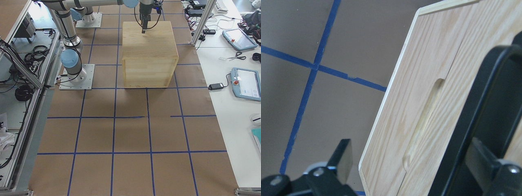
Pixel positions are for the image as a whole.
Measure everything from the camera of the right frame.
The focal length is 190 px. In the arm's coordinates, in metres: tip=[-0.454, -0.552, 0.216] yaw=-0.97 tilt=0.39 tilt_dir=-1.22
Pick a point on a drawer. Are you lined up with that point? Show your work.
Drawer: at (493, 32)
Going straight down, the gripper lands at: (360, 86)
Offset right in the picture: about 0.092 m
Offset up in the picture: about 0.087 m
Picture right, in the arm's axes = (cos(yaw), sin(yaw)) = (cos(-0.97), sin(-0.97)) = (0.565, -0.825)
Picture up, in the arm's axes = (-sin(yaw), cos(yaw)) = (0.825, 0.565)
Move = offset right * picture right + offset up * picture up = 0.092 * (0.565, -0.825) + 0.087 * (0.825, 0.565) = (0.124, -0.027) m
Goal = tip + move = (-0.454, -0.552) + (0.124, -0.027) = (-0.330, -0.579) m
Distance to move = sqrt(0.124^2 + (-0.027)^2) = 0.127 m
Lined up (within 0.02 m)? 0.127 >= 0.02, so no
